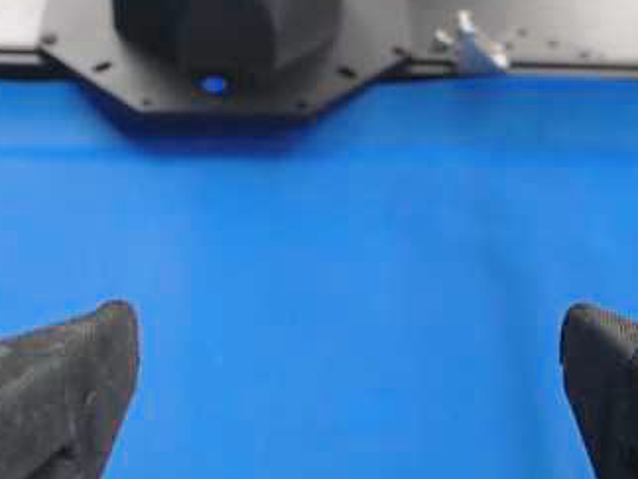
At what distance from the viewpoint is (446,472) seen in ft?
1.656

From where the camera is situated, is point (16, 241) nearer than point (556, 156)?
Yes

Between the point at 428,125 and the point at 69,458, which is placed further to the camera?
the point at 428,125

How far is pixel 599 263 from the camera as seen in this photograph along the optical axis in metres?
0.597

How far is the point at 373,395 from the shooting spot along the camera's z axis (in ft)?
1.743

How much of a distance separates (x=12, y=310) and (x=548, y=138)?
289 millimetres

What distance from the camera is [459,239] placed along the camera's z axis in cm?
60.4

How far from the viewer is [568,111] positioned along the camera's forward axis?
66.3cm

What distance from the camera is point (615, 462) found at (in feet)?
0.473

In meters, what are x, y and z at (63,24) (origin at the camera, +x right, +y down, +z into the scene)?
(-0.136, -0.114, 0.673)

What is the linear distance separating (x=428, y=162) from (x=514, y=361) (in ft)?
0.446

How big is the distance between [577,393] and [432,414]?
0.373 meters

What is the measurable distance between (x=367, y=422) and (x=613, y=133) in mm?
237

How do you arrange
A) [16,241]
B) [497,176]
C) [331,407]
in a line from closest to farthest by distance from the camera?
[331,407] < [16,241] < [497,176]

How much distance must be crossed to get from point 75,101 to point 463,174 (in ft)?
0.672

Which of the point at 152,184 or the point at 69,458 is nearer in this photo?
the point at 69,458

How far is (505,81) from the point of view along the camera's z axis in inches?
26.03

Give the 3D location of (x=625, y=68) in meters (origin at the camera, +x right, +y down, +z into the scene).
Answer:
(0.168, -0.094, 0.693)

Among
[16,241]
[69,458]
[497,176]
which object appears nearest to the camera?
[69,458]

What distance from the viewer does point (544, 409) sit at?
0.531 metres

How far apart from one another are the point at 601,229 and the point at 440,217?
0.261 feet

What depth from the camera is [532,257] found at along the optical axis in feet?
1.962

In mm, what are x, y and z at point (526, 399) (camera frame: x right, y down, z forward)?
(89, 68, 534)
